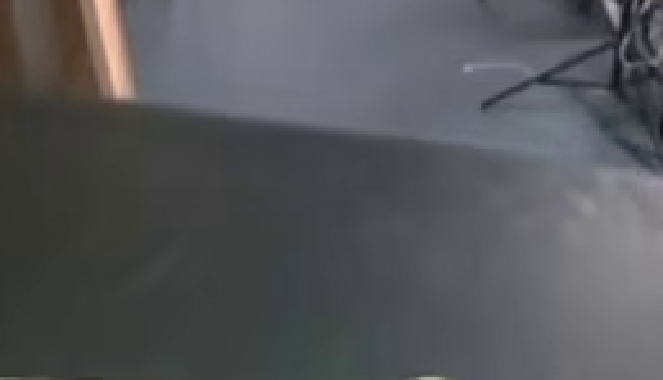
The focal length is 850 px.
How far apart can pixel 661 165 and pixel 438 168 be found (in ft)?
5.743

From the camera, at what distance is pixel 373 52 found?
9.282ft

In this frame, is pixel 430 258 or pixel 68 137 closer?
pixel 430 258

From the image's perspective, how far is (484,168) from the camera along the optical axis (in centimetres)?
53.0

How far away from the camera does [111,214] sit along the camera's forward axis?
49.5cm

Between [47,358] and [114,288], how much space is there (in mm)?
55

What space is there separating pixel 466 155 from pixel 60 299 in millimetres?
261

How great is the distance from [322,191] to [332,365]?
0.150 metres

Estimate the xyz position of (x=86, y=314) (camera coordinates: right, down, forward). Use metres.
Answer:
(-0.118, 0.061, 0.418)

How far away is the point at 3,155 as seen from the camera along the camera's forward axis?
0.557 metres

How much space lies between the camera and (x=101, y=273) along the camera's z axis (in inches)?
17.57

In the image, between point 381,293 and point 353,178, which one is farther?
point 353,178

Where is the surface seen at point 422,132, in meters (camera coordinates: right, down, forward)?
(0.253, -0.156, 2.305)

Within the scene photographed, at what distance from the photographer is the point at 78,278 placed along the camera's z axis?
0.442 metres

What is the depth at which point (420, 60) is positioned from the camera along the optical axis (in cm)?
275.7

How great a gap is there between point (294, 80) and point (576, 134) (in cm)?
87.6

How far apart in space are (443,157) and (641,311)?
0.178 metres

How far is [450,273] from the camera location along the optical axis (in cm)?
43.8

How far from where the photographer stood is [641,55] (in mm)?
2262

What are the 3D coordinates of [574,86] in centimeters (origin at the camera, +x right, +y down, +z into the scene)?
(74.3, -31.5, 253.9)
